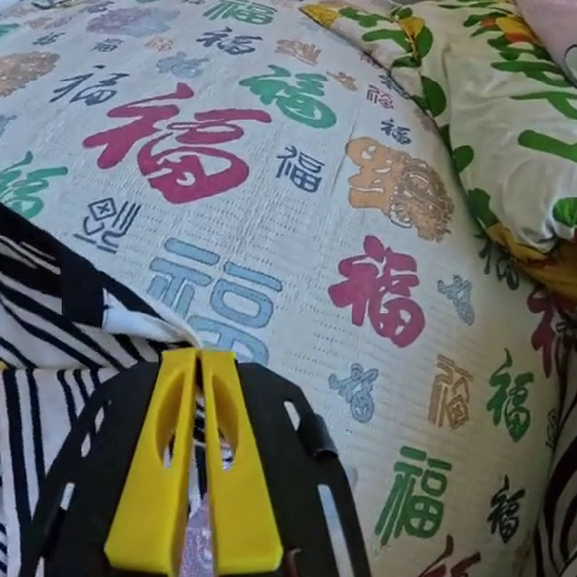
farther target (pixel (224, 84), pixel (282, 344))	pixel (224, 84)
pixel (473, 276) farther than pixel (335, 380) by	14.8 cm
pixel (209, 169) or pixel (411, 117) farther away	pixel (411, 117)
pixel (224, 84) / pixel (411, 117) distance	36.4 cm
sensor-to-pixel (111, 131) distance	39.4 cm
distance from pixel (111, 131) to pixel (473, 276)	54.1 cm
